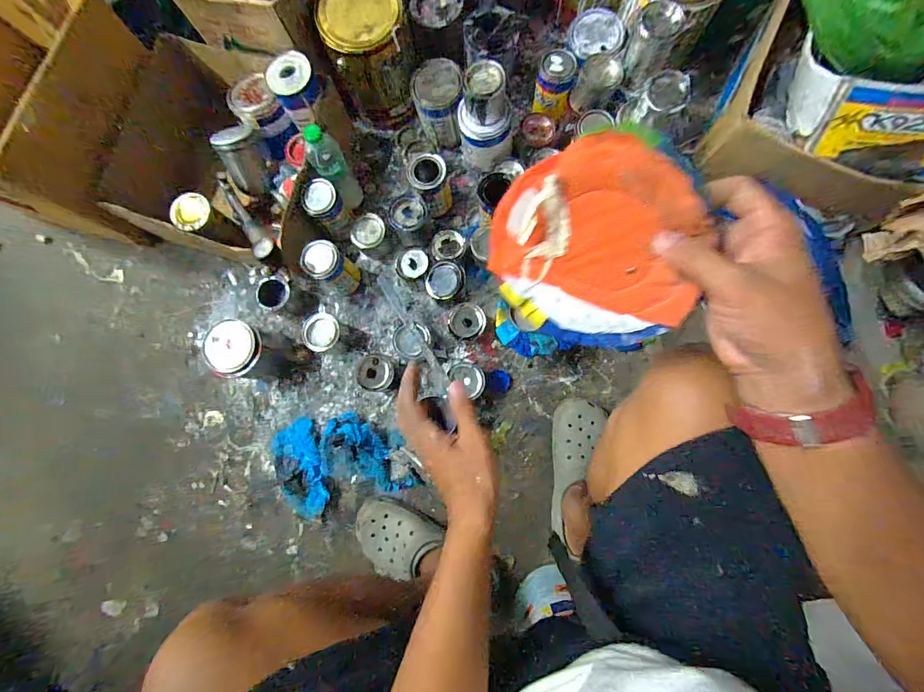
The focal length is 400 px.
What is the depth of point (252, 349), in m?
0.732
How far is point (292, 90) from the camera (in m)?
0.697
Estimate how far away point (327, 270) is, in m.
0.750
